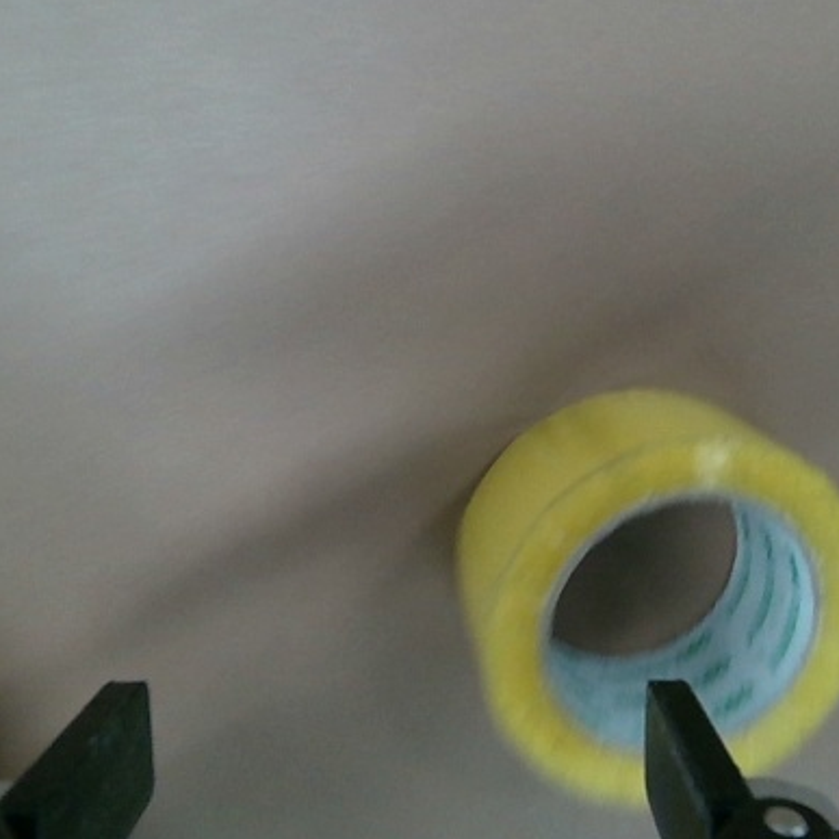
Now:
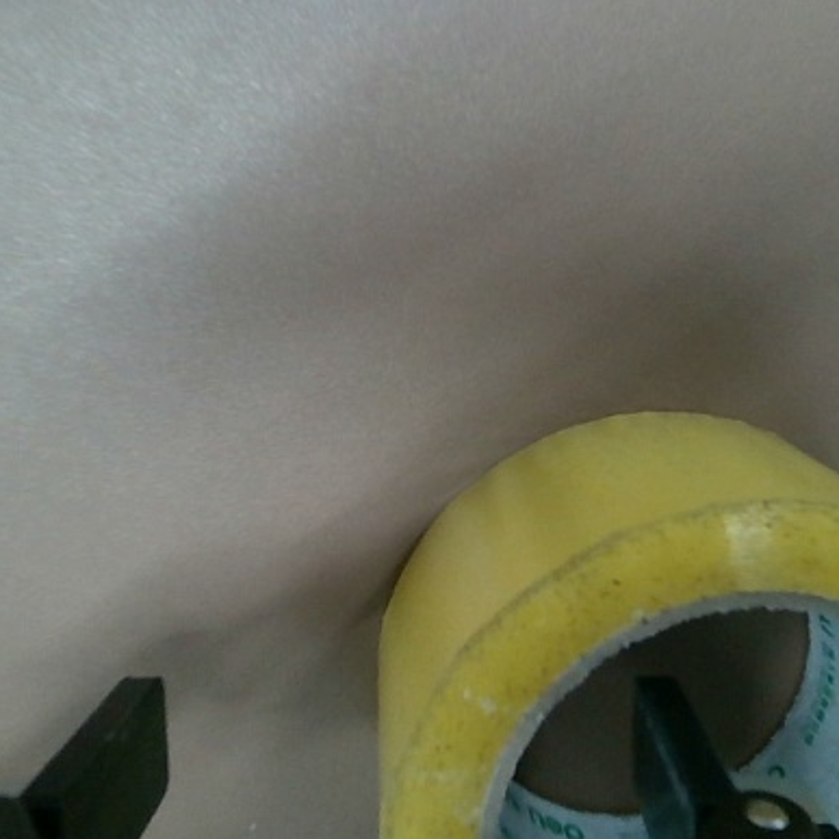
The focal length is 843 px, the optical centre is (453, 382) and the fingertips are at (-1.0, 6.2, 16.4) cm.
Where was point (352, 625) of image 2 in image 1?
[440, 513]
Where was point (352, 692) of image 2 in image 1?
[431, 557]
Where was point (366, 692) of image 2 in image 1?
[439, 559]
